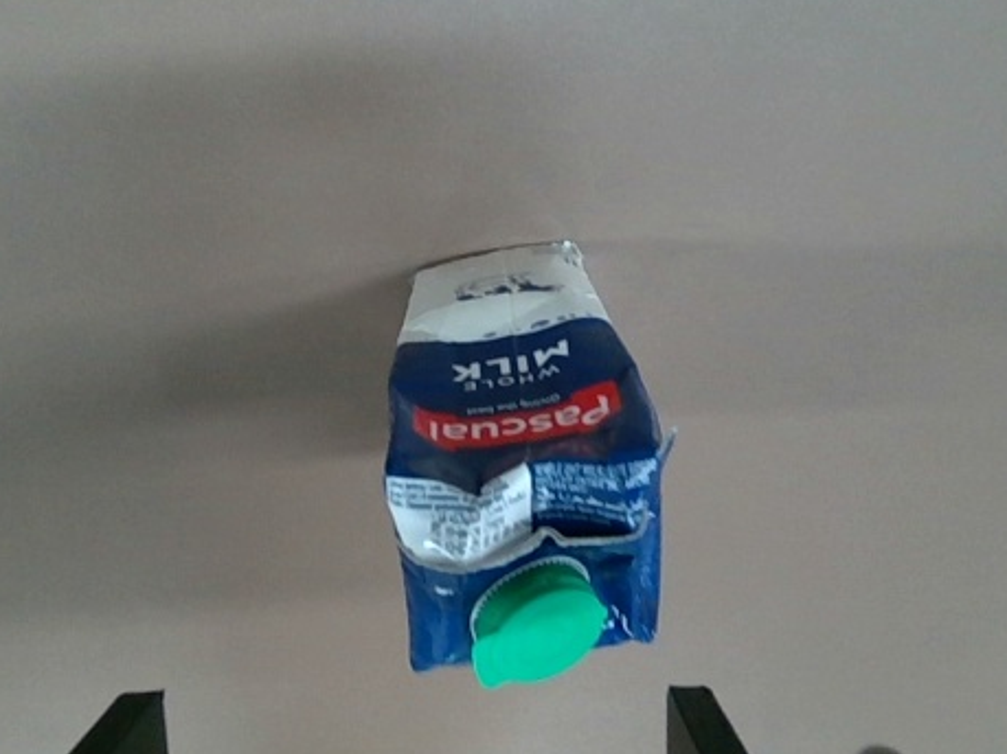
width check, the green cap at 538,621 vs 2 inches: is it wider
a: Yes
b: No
b
